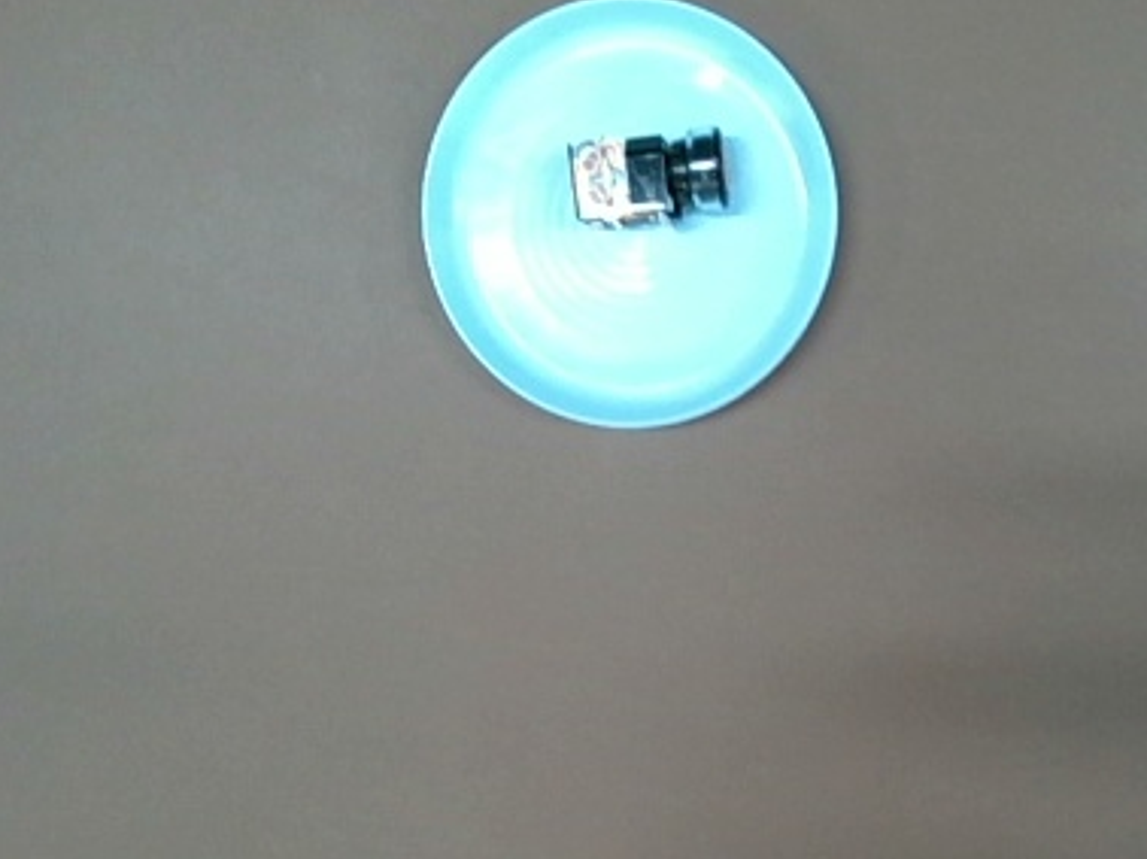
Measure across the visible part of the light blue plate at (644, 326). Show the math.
Physical size: about 18.4 cm
Edge pixels: (423, 212), (835, 212)
Size in pixels = 835 - 423 = 412 px
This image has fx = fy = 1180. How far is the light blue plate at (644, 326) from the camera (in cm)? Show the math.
Distance from the camera = focal length * physical size / size in pixels = 1180 * 18.4 / 412 = 52.7 cm
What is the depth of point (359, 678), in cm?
58.6
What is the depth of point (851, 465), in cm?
55.5
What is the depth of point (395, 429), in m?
0.561
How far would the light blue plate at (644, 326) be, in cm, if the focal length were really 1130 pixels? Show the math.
Distance from the camera = focal length * physical size / size in pixels = 1130 * 18.4 / 412 = 50.5 cm
